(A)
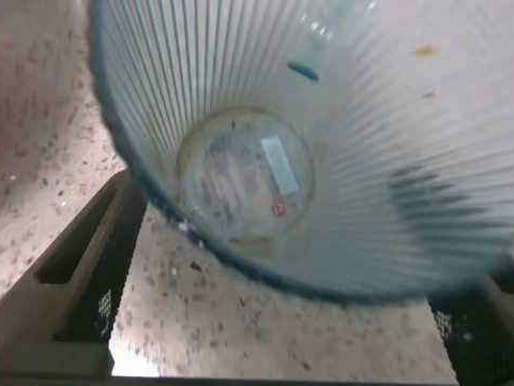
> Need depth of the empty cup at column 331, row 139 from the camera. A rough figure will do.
0.15 m.
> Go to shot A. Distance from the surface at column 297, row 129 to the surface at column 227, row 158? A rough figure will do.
0.03 m.
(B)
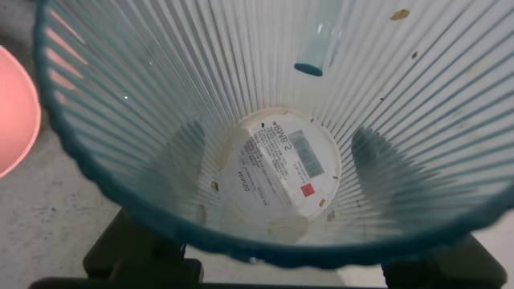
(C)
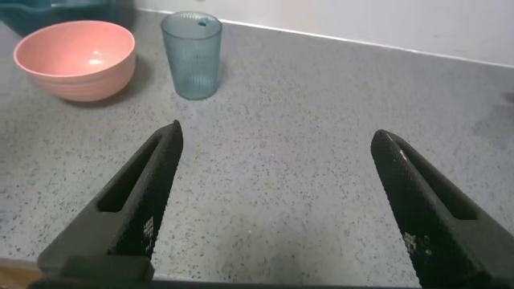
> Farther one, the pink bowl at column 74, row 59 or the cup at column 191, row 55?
The pink bowl.
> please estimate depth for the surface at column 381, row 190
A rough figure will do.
0.35 m.
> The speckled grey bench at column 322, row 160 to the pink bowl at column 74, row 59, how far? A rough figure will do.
0.41 m.
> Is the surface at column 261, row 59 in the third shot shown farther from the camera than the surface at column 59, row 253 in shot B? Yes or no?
Yes.
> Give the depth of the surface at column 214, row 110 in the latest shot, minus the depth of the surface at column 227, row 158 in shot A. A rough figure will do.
0.26 m.
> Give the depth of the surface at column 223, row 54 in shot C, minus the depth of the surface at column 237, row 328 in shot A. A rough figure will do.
0.37 m.
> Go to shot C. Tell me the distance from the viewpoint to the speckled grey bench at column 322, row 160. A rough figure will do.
0.37 m.
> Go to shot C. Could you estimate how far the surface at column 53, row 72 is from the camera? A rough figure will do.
0.38 m.
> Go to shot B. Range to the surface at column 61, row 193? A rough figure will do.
0.31 m.
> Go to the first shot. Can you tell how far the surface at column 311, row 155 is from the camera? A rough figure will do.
0.16 m.
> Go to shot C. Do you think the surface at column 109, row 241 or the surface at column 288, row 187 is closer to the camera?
The surface at column 109, row 241.
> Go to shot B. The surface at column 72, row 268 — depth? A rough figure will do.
0.33 m.
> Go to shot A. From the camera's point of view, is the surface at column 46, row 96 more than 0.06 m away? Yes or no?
Yes.
